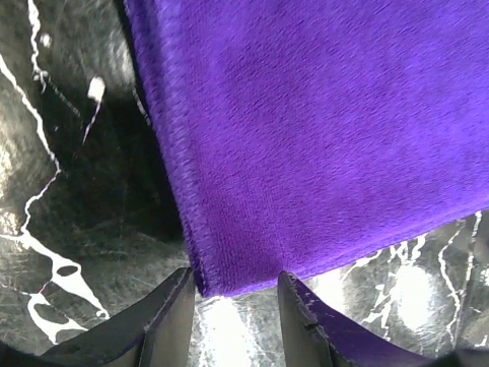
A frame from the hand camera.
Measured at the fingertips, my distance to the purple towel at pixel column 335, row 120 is 0.07 m.
